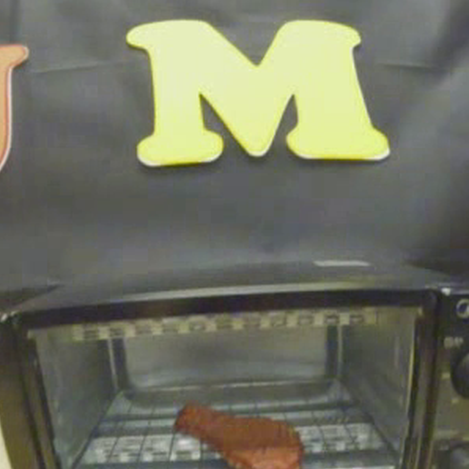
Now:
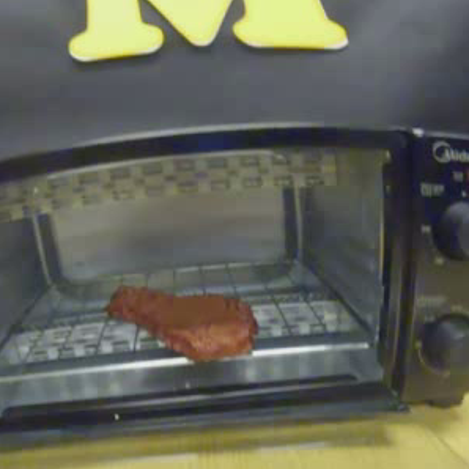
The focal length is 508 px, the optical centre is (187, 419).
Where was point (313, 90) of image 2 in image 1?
[358, 200]
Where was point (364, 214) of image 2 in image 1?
[396, 357]
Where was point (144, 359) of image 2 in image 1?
out of view
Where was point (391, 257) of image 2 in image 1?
[416, 396]
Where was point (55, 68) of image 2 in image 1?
[124, 168]
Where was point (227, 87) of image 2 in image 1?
[280, 198]
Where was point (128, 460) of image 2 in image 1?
out of view
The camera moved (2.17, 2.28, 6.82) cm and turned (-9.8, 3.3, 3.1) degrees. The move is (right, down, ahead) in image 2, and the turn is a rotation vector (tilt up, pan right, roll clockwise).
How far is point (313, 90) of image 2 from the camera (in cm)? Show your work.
Match in image 1: (358, 200)
Lens distortion: too large to triangulate
Depth by eye ≈ 48.8 cm
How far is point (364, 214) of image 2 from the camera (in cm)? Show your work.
Match in image 1: (396, 357)
Lens distortion: too large to triangulate
Depth by eye ≈ 27.1 cm
